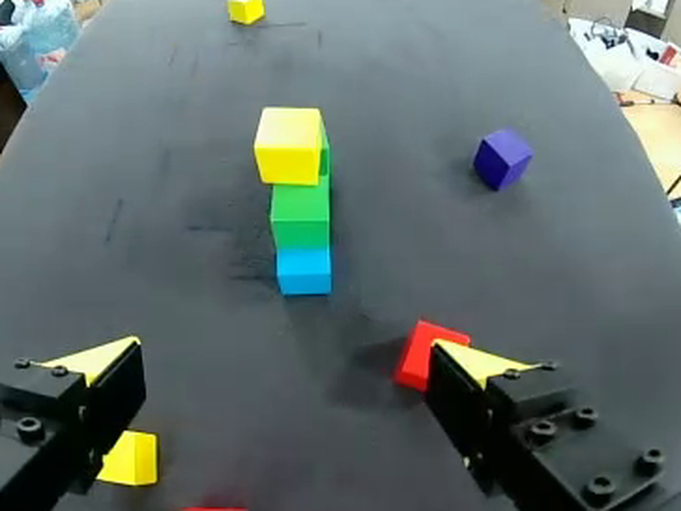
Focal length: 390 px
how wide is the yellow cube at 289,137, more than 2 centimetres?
yes
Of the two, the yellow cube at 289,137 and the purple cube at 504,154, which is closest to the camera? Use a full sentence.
Checking the yellow cube at 289,137 against the purple cube at 504,154, the one with less depth is the yellow cube.
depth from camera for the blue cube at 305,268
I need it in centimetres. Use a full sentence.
The distance from the camera to the blue cube at 305,268 is 21.7 centimetres.
